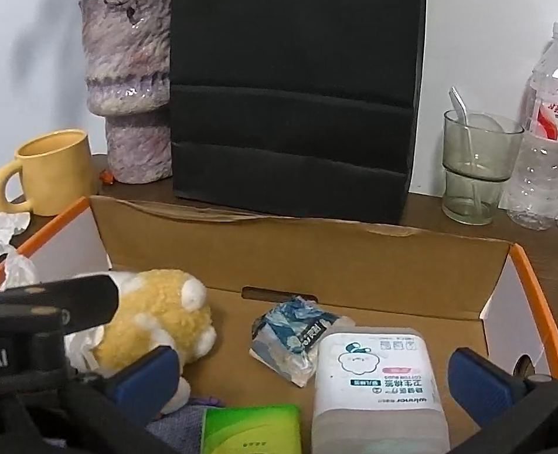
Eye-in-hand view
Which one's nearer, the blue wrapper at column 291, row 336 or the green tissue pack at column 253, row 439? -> green tissue pack
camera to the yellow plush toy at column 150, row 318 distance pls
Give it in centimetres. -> 22.7
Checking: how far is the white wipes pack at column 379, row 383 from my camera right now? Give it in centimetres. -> 20.4
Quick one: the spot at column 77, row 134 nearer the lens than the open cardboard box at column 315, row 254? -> no
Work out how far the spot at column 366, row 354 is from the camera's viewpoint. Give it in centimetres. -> 22.3
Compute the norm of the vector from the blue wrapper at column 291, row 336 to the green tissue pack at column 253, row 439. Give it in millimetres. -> 83
